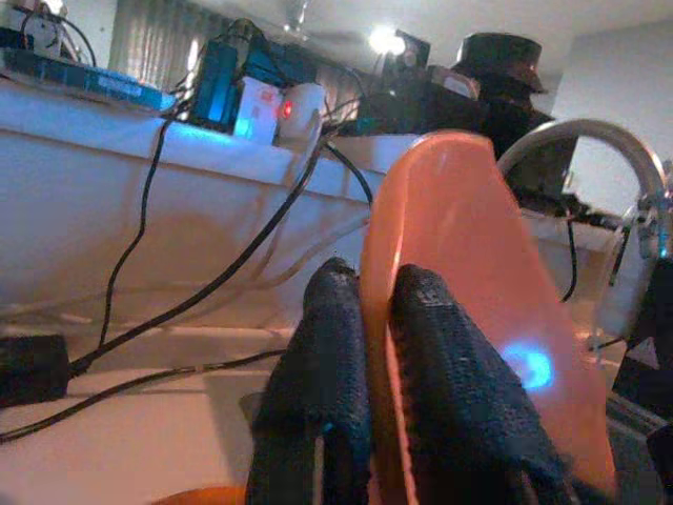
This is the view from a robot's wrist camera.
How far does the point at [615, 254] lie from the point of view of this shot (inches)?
I'd estimate 26 in.
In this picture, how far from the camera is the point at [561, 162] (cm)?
69 cm or so.
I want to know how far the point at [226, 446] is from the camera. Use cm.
Looks like 34 cm.
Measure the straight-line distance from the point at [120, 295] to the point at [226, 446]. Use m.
About 0.17 m apart.
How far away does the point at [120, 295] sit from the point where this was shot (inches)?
Its depth is about 15 in.
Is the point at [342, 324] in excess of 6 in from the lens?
No
